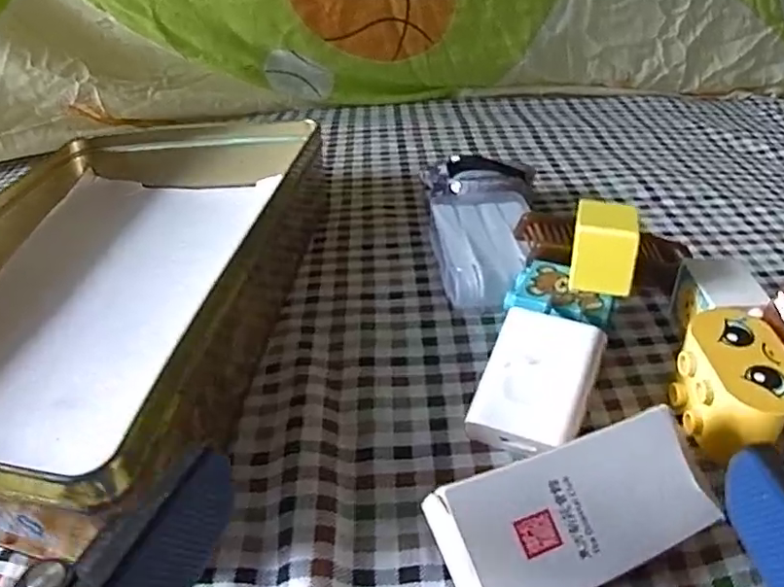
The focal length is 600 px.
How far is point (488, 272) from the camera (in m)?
0.272
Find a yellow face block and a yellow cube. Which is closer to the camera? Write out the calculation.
Yellow face block: pixel (740, 384), depth ~ 19.0 cm
Yellow cube: pixel (605, 243), depth ~ 22.2 cm
Compare the depths: 19.0 < 22.2
Closer to the camera: yellow face block
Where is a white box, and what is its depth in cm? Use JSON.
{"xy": [530, 533], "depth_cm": 14.3}
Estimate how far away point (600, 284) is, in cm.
23.2
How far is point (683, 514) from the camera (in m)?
0.153
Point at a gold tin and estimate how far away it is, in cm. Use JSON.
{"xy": [44, 515], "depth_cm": 12.7}
